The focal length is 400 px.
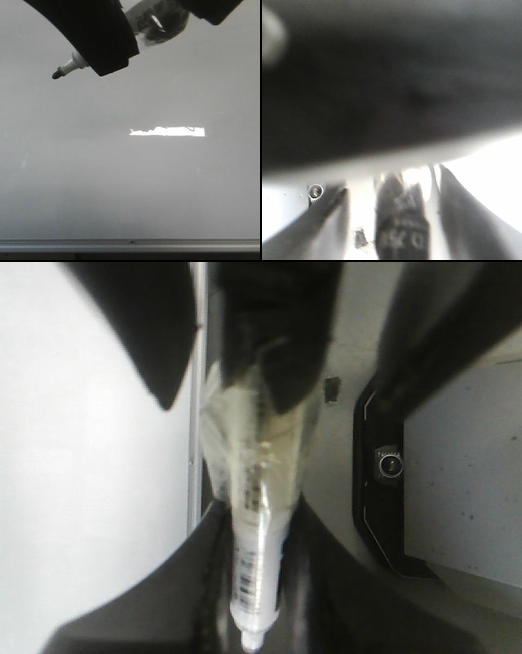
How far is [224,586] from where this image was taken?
9.7 cm

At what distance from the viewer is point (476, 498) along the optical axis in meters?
0.601

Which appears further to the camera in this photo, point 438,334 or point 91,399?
point 91,399

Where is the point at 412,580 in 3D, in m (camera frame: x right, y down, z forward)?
(0.374, 0.350, 1.001)

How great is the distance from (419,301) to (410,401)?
0.061 ft

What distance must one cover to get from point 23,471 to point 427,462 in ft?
2.179

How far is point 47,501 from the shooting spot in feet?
1.016

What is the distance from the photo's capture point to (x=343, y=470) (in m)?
1.070

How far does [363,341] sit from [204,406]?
104.8cm

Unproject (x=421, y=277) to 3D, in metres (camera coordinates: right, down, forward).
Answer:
(0.029, -0.029, 0.073)

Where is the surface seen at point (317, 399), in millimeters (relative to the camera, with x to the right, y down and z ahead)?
(13, -10, 95)

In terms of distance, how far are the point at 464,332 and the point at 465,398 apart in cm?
64.3

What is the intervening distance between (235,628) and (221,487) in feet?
0.162

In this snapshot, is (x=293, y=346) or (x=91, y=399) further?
(x=91, y=399)

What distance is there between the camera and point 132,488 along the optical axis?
36.5cm

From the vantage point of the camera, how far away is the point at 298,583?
0.095 metres

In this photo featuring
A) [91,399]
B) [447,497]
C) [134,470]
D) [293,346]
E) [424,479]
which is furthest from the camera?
[424,479]

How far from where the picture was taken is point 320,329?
0.264 feet

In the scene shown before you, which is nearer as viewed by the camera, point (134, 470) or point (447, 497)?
point (134, 470)

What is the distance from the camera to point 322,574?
81 mm

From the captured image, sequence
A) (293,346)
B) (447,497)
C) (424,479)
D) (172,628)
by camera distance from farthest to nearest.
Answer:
(424,479) → (447,497) → (293,346) → (172,628)

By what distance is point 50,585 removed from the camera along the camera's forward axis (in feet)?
1.025

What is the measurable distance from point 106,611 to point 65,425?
289mm
